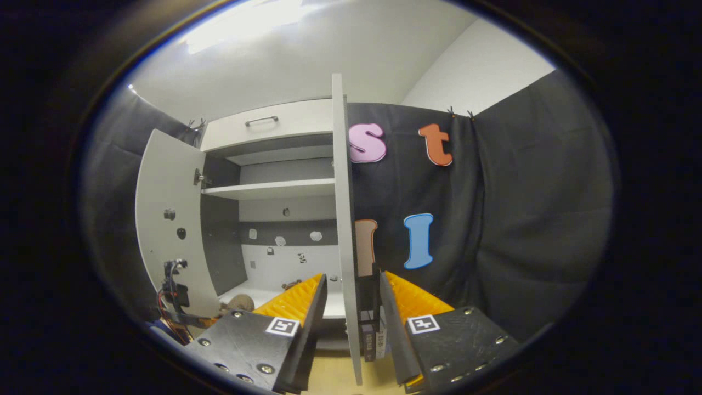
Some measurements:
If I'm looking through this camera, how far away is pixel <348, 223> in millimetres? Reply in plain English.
197 mm from the camera.
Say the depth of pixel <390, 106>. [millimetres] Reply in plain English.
Estimated at 874 mm.
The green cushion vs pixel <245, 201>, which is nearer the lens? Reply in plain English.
No green cushion in view, so I can't say.
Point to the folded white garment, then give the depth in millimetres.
I can't find the folded white garment in this picture.
